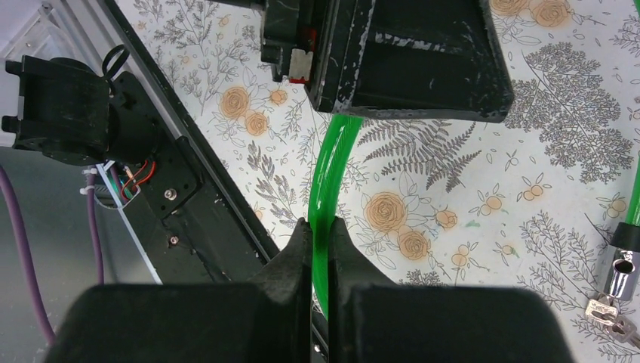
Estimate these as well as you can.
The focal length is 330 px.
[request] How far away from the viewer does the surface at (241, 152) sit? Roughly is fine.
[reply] About 0.37 m.
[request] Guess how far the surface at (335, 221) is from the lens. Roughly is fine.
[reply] It's 0.14 m away.
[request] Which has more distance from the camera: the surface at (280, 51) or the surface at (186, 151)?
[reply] The surface at (186, 151) is further.
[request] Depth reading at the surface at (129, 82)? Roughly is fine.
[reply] Around 0.42 m.
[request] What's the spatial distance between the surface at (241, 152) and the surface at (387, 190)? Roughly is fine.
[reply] It's about 0.17 m.
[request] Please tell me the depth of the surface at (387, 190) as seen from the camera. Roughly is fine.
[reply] The depth is 0.32 m.
